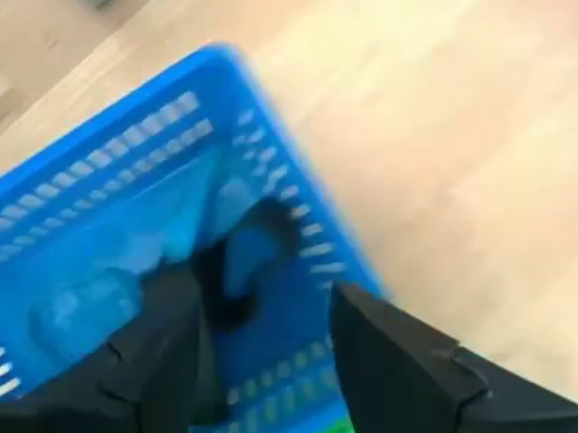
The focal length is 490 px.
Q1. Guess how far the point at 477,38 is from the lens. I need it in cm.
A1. roughly 20.6 centimeters

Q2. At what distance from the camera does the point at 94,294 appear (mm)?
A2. roughly 194 millimeters

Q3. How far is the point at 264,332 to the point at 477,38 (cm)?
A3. roughly 14.4 centimeters

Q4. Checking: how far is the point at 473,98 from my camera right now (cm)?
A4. roughly 20.5 centimeters

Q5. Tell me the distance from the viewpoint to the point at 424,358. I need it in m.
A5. roughly 0.074 meters

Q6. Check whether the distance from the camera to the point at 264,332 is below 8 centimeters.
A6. no

